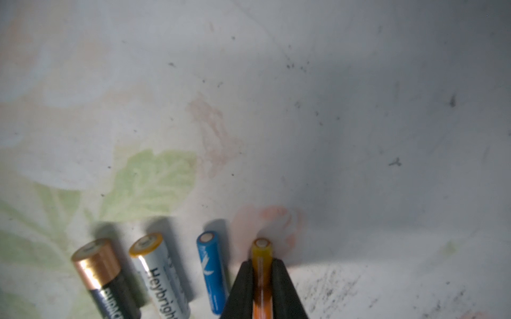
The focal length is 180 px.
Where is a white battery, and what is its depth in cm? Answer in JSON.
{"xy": [149, 256], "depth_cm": 8.0}
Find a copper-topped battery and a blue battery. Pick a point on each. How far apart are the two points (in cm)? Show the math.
Copper-topped battery: at (94, 260), depth ≈ 8.1 cm
Blue battery: at (208, 246), depth ≈ 8.3 cm
Offset in the image plane ≈ 5.1 cm
Depth offset = 8.3 - 8.1 = 0.2 cm
Distance = √(offset in the image plane² + depth offset²) = √(5.1² + 0.2²) = 5.1 cm
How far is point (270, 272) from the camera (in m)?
0.09
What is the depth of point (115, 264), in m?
0.09
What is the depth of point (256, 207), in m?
0.09
